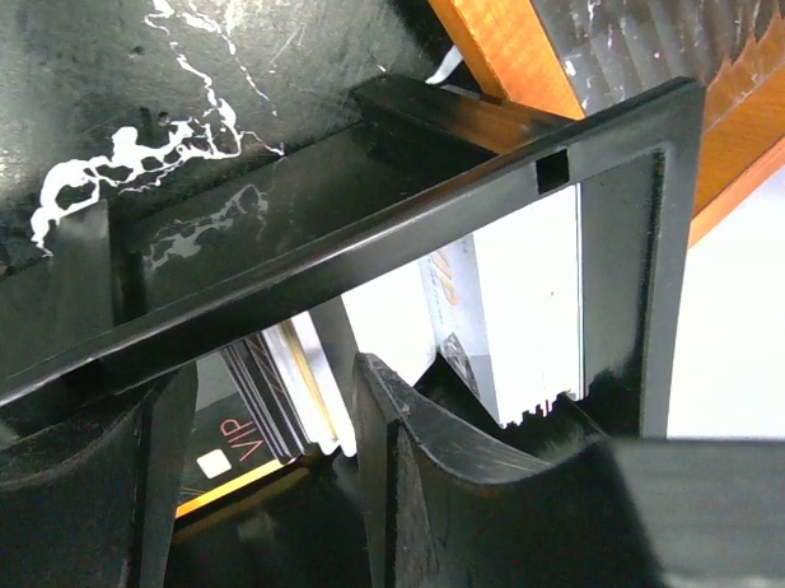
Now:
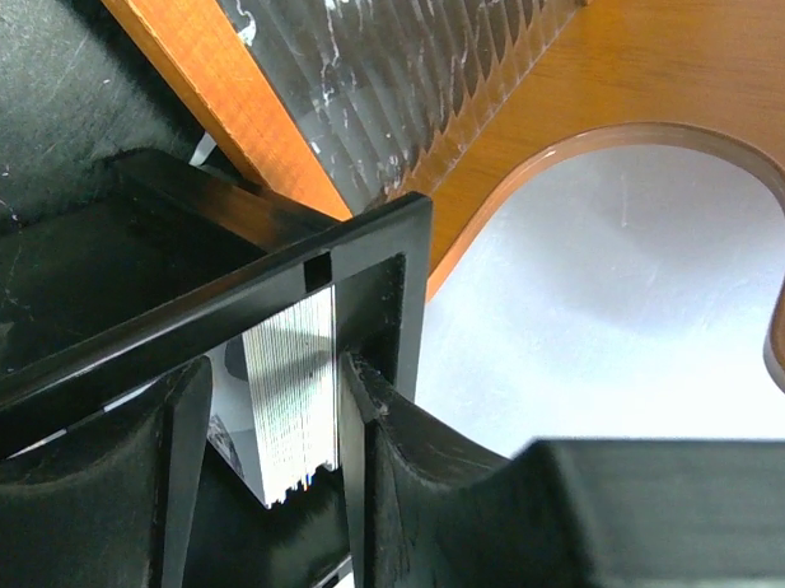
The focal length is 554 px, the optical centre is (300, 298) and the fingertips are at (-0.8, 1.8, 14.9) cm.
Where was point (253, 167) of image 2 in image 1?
[494, 77]
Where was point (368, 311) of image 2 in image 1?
[613, 218]
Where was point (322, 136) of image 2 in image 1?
[578, 56]
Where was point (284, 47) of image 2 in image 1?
out of view
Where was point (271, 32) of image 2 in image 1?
out of view
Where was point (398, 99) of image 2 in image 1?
[678, 17]
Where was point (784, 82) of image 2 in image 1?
out of view
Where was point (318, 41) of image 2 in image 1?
out of view
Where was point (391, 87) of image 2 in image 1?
[671, 2]
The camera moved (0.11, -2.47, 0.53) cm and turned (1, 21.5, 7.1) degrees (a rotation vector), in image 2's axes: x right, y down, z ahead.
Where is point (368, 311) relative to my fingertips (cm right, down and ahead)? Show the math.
Same point in image 1: (613, 218)
Lens distortion: small
Without the rotation = (613, 218) rotated by (-1, -21.5, -7.1) degrees = (368, 215)
Parallax in y = 215 - 311 = -96 px
Pixels from centre = 215 - 298 = -83 px
Depth = (focal length * move down - pixels from centre * move ahead) / parallax = (554 * (-2.47) - (-83) * 0.53) / (-96) = (-1368.38 - (-43.99)) / (-96) = -1324.39 / (-96) = 13.8 cm
Right of the camera = (x - centre x) * depth / focal length = (368 - 300) * 13.8 / 554 = 1.7 cm
Down from the camera = (y - centre y) * depth / focal length = (311 - 298) * 13.8 / 554 = 0.3 cm
From the fingertips = (right, down, depth) - fingertips = (1.7, 0.3, 13.8) - (-0.8, 1.8, 14.9) = (2.5, -1.5, -1.1) cm
Would the fingertips close on that exact spot? maybe
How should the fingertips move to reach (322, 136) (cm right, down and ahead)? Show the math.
Same point in image 1: (578, 56)
Lens distortion: small
Without the rotation = (578, 56) rotated by (-1, -21.5, -7.1) degrees = (322, 73)
Parallax in y = 73 - 136 = -63 px
Pixels from centre = 73 - 298 = -225 px
Depth = (focal length * move down - pixels from centre * move ahead) / parallax = (554 * (-2.47) - (-225) * 0.53) / (-63) = (-1368.38 - (-119.25)) / (-63) = -1249.13 / (-63) = 19.8 cm
Right of the camera = (x - centre x) * depth / focal length = (322 - 300) * 19.8 / 554 = 0.8 cm
Down from the camera = (y - centre y) * depth / focal length = (136 - 298) * 19.8 / 554 = -5.8 cm
From the fingertips = (right, down, depth) - fingertips = (0.8, -5.8, 19.8) - (-0.8, 1.8, 14.9) = (1.6, -7.6, 4.9) cm
Would the fingertips close on that exact spot? no
